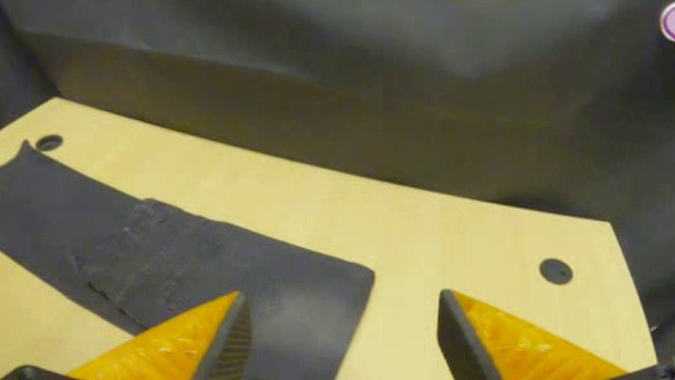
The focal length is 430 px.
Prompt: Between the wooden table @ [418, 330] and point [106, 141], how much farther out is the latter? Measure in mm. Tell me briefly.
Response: By about 210 millimetres.

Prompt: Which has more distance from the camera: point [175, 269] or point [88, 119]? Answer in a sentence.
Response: Point [88, 119] is more distant.

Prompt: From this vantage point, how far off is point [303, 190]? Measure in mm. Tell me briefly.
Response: Somewhere near 623 millimetres.

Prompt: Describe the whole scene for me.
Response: A pale wooden tabletop stands in front of a dark hanging sheet, with a dark, wrinkled piece of material lying across its left part. Two gripper fingers with orange parts reach in from the bottom edge. The tabletop has a round dark fitting near each far corner.

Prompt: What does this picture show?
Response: It shows a gripper's two fingers over a light wooden table that is partly covered by a dark sheet of material.

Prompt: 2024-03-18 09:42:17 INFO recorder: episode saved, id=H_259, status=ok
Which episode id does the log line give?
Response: The episode id is H_259.

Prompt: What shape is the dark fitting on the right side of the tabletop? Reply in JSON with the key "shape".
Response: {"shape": "round"}

